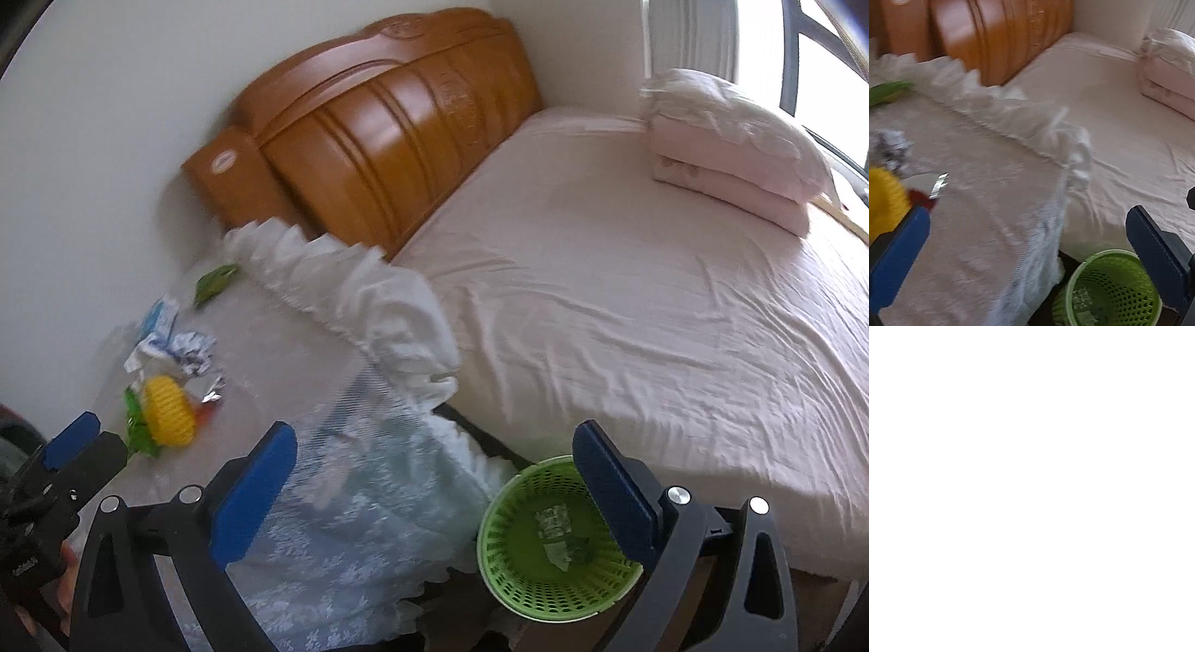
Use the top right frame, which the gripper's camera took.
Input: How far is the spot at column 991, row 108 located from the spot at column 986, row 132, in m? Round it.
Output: 0.04
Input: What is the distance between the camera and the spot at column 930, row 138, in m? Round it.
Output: 0.33
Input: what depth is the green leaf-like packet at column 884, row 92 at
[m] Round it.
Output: 0.34
